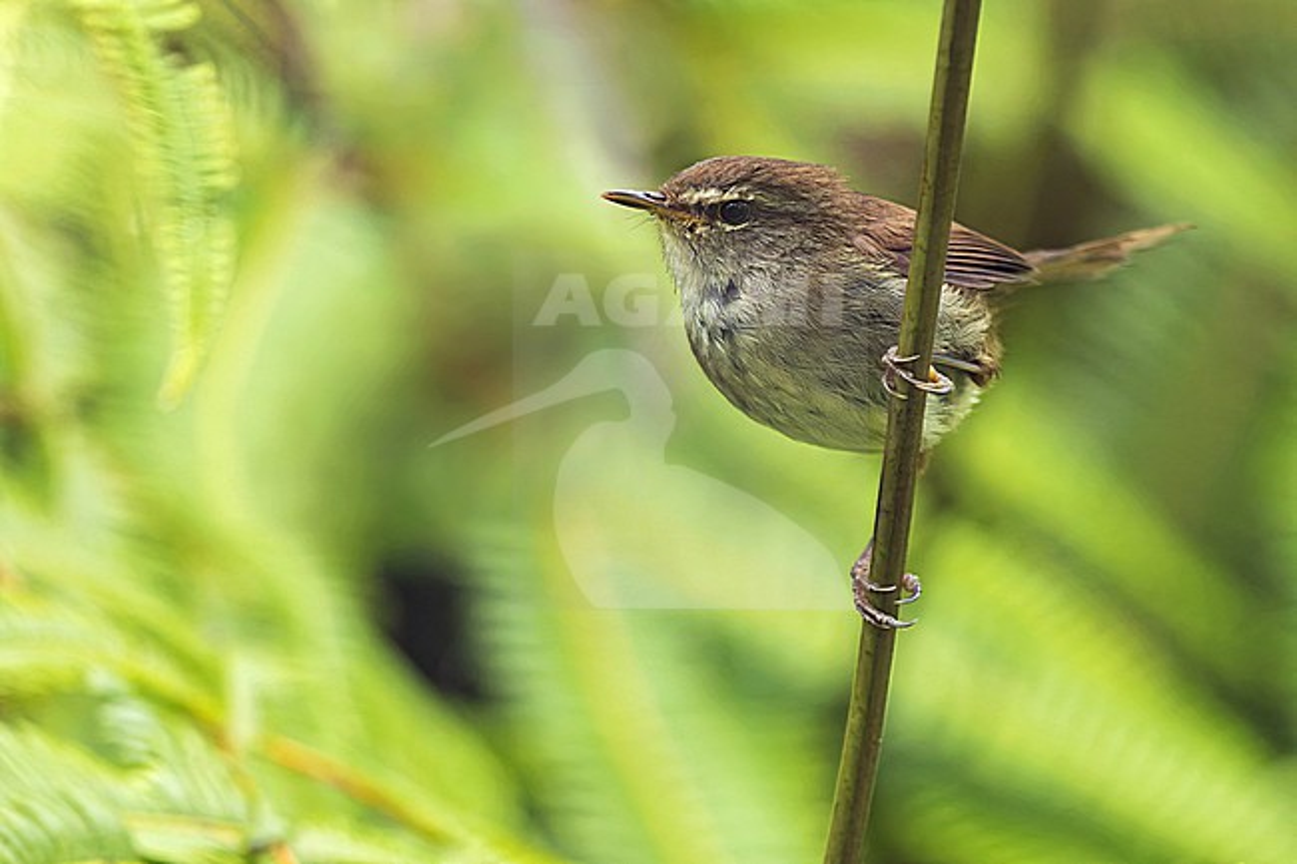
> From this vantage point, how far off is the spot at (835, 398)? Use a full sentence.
From the lens, the spot at (835, 398) is about 39.0 cm away.
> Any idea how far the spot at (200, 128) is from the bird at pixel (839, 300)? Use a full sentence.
The spot at (200, 128) and the bird at pixel (839, 300) sit about 12.2 cm from each other.
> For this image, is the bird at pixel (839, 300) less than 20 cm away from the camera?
no
